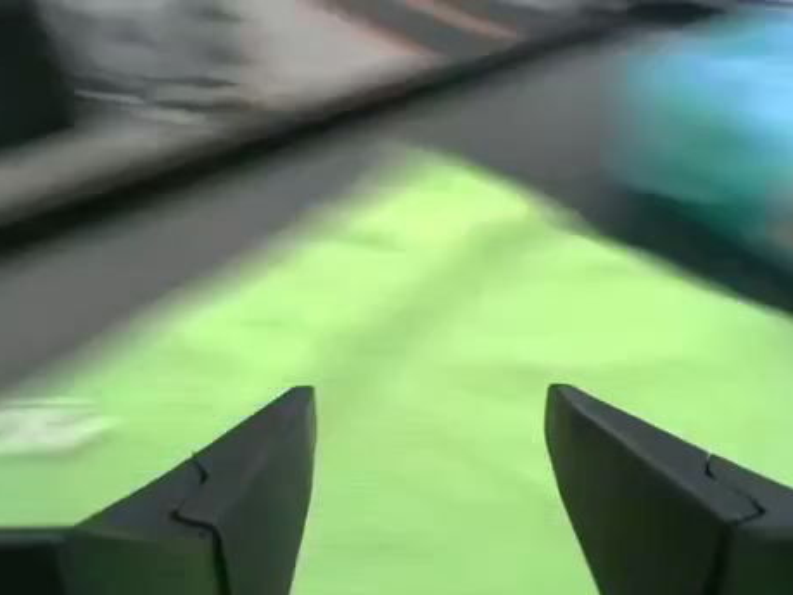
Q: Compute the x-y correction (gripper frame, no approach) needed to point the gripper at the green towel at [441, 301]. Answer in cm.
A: Right by 2 cm, down by 3 cm.
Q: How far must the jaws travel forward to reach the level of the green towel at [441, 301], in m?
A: 0.17 m.
